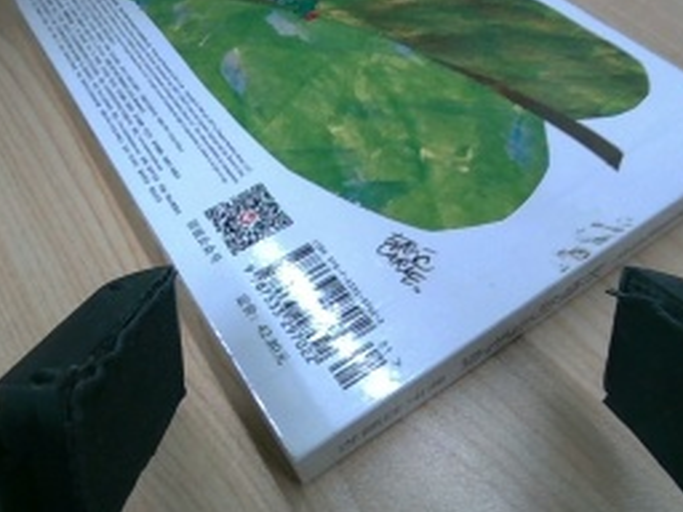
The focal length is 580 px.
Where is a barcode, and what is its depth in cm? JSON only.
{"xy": [316, 305], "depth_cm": 11.2}
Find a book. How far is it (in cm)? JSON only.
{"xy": [404, 148], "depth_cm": 13.2}
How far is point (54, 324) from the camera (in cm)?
12.8
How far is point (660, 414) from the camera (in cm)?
8.0
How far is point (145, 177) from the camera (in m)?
0.134
